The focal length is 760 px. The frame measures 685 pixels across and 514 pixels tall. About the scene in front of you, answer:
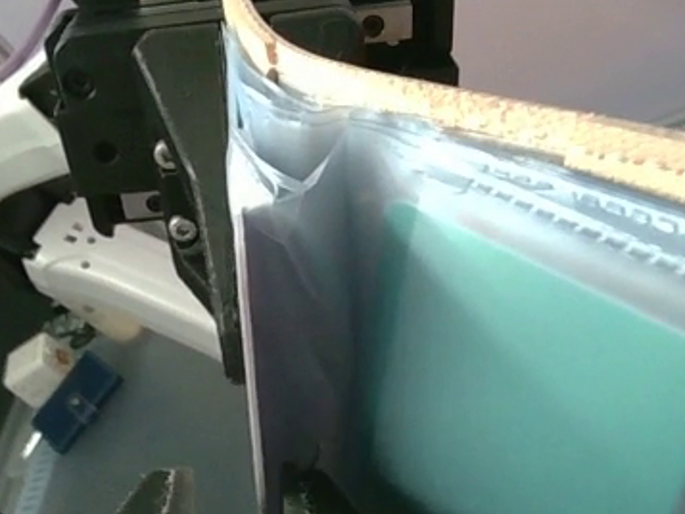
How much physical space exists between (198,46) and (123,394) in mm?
701

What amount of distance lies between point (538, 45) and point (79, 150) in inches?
22.41

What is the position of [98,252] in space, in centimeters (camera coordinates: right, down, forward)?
(-16.1, -0.3, 48.4)

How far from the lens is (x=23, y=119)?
0.358 meters

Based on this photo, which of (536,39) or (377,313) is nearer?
(377,313)

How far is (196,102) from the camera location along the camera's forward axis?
0.150 m

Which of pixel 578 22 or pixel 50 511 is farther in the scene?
pixel 50 511

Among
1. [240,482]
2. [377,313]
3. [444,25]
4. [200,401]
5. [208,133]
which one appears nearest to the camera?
[377,313]

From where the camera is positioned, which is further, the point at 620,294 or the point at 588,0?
the point at 588,0

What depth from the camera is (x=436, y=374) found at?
85 millimetres

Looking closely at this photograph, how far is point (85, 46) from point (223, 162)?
5.5 cm

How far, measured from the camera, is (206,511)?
629 millimetres

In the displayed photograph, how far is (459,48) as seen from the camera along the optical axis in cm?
68.4

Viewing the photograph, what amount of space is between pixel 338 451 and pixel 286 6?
10.6 centimetres

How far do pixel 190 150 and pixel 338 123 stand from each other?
2.61 inches

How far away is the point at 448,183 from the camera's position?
0.250 ft

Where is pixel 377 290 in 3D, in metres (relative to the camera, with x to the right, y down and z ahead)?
(0.004, 0.004, 0.088)

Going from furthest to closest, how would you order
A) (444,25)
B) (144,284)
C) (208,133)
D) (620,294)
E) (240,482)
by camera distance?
(240,482) → (144,284) → (444,25) → (208,133) → (620,294)

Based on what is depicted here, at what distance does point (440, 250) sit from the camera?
3.12 inches

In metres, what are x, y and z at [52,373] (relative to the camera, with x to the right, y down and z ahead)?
(-0.334, 0.135, 0.838)

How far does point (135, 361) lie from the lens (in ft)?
2.715

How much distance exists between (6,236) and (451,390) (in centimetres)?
46.1

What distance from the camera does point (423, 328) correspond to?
0.277 ft
